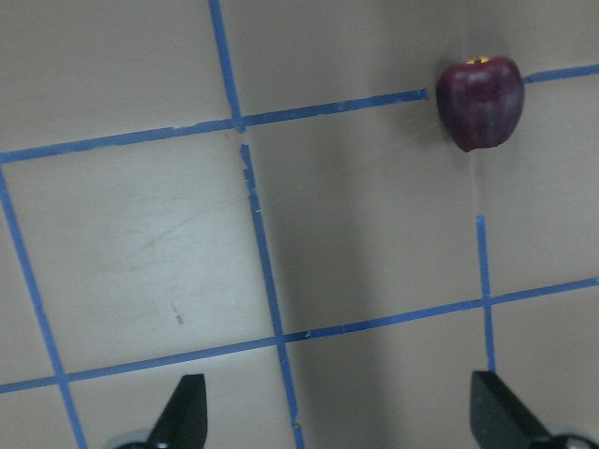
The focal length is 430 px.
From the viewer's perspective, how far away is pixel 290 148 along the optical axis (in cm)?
44.0

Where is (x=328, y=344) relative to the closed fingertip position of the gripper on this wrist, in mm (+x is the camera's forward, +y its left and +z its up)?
(328, -18, -76)

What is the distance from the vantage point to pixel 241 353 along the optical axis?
481 millimetres

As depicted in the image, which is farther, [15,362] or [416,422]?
[416,422]

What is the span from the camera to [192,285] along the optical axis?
0.46 metres

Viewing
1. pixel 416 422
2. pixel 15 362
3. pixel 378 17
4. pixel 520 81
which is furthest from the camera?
pixel 416 422

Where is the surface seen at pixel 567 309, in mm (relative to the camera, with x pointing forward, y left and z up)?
(507, -311, -97)

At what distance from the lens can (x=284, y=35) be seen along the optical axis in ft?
1.37

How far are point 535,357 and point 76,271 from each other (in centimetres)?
52.7

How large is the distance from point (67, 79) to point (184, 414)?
39.2 cm

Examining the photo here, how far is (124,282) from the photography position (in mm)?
452

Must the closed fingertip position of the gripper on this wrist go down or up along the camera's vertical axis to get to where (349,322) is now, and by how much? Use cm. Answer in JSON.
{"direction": "down", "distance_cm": 5.0}

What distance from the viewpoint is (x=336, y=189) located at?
453 mm

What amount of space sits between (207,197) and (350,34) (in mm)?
215

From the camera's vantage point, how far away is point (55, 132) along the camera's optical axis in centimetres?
41.6

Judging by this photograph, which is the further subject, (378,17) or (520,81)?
(378,17)

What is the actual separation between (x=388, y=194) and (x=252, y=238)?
0.15m

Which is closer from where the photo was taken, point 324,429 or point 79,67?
point 79,67

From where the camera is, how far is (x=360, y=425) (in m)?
0.51

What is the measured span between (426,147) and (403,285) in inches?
6.00

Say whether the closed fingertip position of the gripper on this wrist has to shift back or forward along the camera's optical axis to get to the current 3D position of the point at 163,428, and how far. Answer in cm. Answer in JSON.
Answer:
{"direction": "back", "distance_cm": 4.7}

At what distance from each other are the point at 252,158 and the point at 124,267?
0.571ft

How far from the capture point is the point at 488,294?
0.49 m

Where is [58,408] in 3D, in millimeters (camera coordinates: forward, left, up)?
(474, 267, -200)

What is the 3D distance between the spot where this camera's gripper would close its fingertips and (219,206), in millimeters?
311

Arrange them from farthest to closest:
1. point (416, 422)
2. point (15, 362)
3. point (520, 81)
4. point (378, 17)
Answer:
point (416, 422) > point (15, 362) > point (378, 17) > point (520, 81)

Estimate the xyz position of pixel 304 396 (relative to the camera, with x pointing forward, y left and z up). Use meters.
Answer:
(0.499, -0.003, -0.195)
